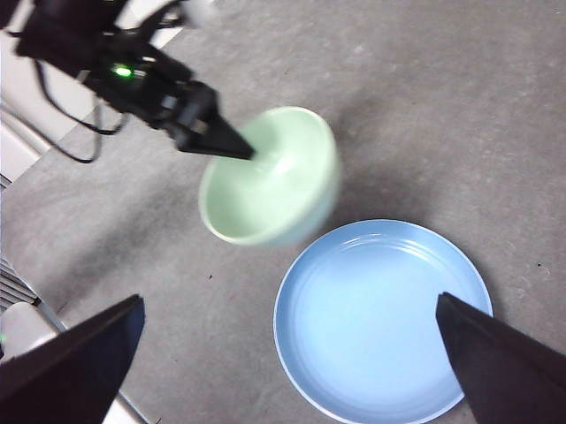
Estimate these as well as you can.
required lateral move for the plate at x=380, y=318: right
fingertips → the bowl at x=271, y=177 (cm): 31.5
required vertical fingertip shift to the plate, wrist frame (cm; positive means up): -16.6
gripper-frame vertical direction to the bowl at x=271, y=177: down
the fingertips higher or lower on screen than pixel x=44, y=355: higher
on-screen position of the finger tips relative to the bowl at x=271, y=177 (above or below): below
